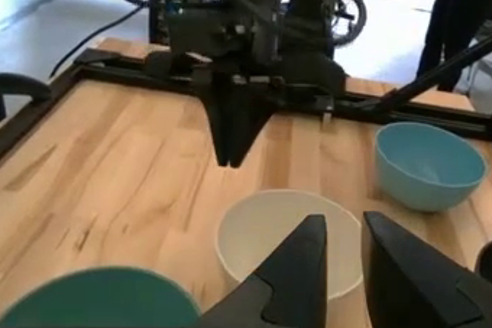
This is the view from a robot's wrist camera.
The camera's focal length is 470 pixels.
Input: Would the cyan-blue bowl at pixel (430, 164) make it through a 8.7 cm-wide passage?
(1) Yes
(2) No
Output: (2) No
